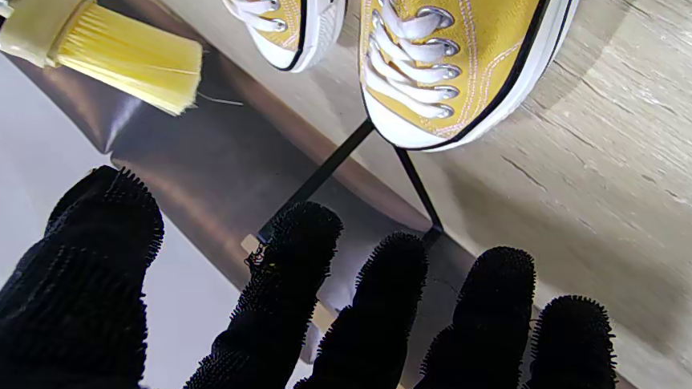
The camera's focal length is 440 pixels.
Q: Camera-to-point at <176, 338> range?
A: 51.8cm
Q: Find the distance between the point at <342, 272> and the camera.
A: 53.0cm
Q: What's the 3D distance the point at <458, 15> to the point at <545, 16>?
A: 3.1cm
